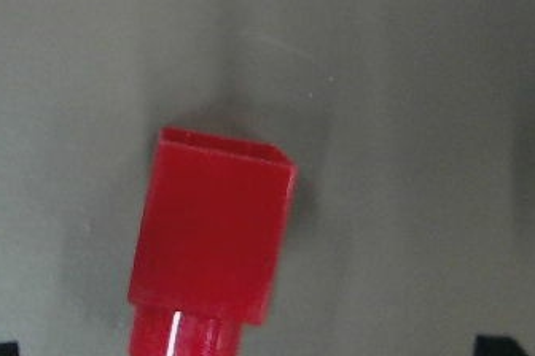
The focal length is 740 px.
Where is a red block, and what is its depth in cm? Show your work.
Location: (218, 201)
Edges: (138, 248), (272, 275)
Apparent span = √((272 − 138)² + (275 − 248)²) = 137 px
Actual span ≈ 3.0 cm
Distance from the camera = focal length × actual span / apparent span = 740 × 3.0 / 137 = 16.2 cm
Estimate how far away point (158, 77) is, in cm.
19.1
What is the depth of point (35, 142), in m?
0.192
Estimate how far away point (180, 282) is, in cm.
16.3
